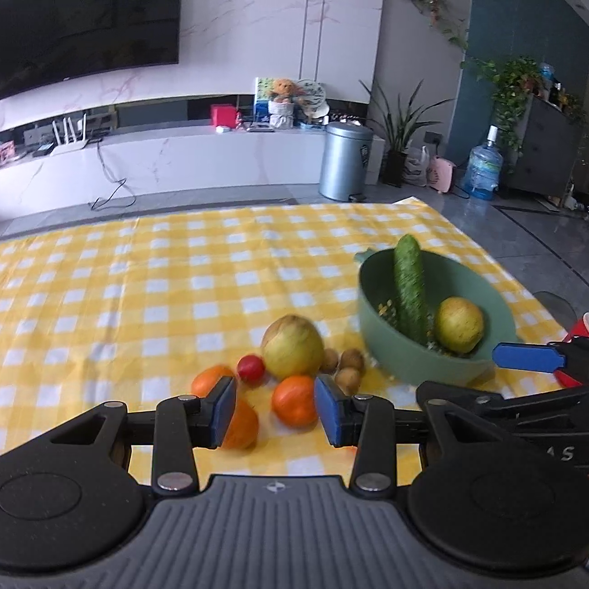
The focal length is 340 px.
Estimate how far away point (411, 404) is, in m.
0.32
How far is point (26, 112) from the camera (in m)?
1.29
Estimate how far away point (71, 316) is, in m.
0.38
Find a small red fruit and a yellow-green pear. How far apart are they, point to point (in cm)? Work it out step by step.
Small red fruit: pixel (251, 368), depth ≈ 32.5 cm
Yellow-green pear: pixel (458, 324), depth ≈ 35.1 cm
Difference in the image plane ≈ 23.9 cm
Depth difference = 35.1 − 32.5 = 2.6 cm
Distance = √(difference in the image plane² + depth difference²) = √(23.9² + 2.6²) = 24.0 cm
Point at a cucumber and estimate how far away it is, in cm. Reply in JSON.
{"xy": [410, 286], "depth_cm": 36.8}
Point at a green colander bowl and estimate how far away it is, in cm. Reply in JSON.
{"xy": [383, 349], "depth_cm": 31.8}
